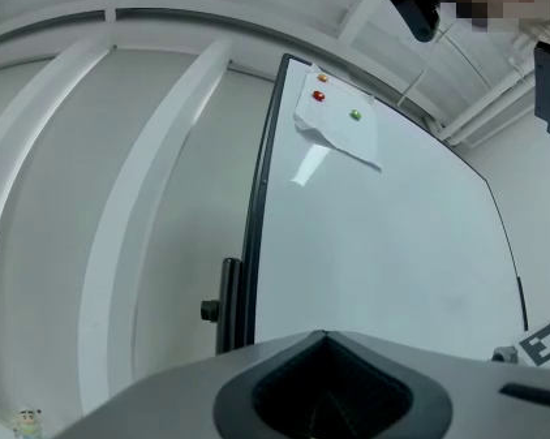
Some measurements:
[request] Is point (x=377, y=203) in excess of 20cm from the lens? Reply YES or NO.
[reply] YES.
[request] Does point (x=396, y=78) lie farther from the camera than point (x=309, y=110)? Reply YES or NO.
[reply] YES.
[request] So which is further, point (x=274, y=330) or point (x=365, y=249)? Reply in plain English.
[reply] Point (x=365, y=249) sits farther back.
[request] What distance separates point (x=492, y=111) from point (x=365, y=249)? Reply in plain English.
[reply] Somewhere around 205.2cm.
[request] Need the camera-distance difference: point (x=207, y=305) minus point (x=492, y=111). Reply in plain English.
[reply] -75.0cm.
